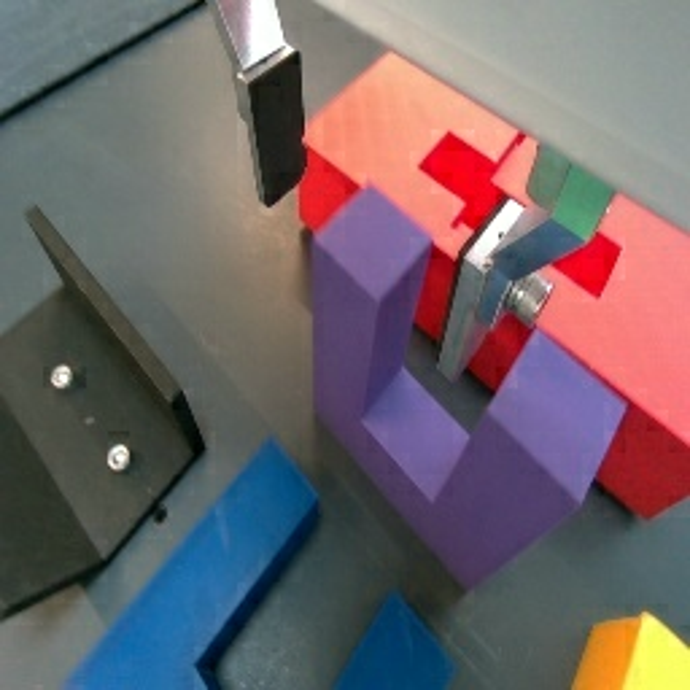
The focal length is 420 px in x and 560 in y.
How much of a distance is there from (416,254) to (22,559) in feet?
0.568

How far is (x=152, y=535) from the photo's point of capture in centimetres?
19.5

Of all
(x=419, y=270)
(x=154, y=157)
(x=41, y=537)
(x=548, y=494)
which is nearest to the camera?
(x=548, y=494)

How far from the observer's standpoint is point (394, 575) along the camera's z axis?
0.631ft

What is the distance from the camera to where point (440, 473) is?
0.178m

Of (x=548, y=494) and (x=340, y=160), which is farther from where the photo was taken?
(x=340, y=160)

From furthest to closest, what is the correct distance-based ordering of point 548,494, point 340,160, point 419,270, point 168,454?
point 340,160 → point 168,454 → point 419,270 → point 548,494

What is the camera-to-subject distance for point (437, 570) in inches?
7.64

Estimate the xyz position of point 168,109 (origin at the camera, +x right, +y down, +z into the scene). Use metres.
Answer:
(-0.132, -0.138, 0.326)

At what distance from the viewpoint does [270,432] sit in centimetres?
21.9

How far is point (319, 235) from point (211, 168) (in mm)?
191

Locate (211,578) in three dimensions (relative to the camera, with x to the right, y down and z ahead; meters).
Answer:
(-0.048, 0.067, 0.161)

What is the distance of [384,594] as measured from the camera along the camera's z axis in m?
0.189

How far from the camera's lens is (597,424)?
0.117 m

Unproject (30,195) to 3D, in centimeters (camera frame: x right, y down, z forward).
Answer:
(-20.8, -7.6, 28.2)

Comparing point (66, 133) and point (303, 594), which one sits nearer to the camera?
point (303, 594)

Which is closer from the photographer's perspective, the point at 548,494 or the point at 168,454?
the point at 548,494

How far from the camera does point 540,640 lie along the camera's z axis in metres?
0.184

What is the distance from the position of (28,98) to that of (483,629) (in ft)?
1.335

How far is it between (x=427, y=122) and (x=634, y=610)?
0.214 meters

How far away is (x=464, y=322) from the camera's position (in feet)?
0.401

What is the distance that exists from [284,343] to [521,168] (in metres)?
0.159

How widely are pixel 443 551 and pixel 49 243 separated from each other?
0.216 metres
